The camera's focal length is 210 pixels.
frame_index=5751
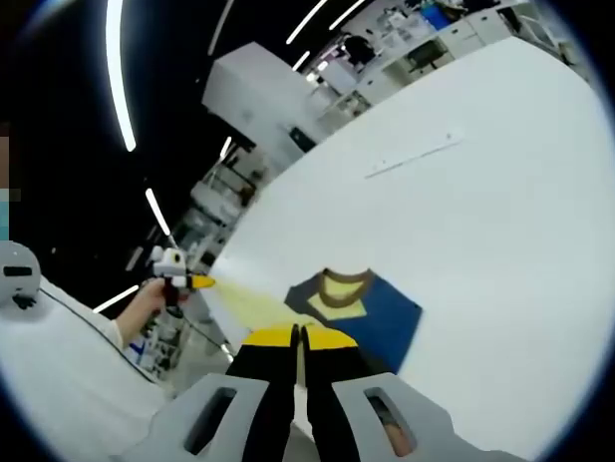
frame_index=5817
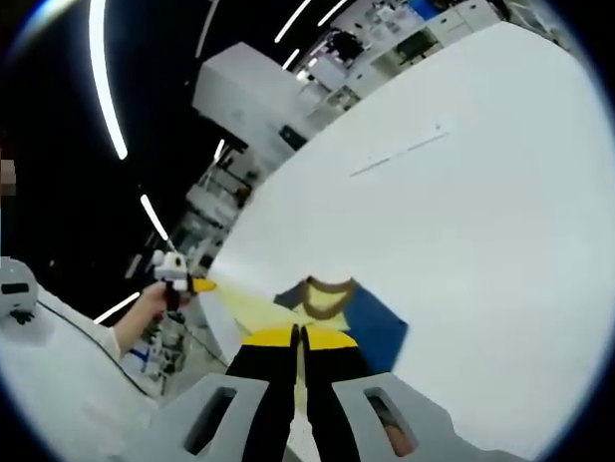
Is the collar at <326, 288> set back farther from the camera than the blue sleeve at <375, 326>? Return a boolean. true
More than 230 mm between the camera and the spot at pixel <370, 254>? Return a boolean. true
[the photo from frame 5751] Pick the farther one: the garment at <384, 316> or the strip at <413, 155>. the strip
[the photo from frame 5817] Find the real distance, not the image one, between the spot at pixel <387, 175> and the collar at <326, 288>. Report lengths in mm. 256 mm
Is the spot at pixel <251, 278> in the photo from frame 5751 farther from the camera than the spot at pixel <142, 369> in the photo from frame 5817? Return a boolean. false
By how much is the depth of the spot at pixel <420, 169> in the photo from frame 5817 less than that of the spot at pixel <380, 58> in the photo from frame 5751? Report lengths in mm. 1695 mm
